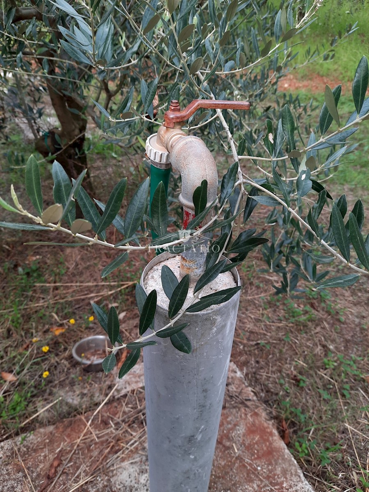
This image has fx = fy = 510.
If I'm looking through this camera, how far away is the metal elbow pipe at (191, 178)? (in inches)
Approx. 21.2in
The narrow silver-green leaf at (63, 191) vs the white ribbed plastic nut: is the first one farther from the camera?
No
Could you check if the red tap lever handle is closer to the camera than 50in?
Yes
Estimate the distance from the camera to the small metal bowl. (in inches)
Approx. 50.8in
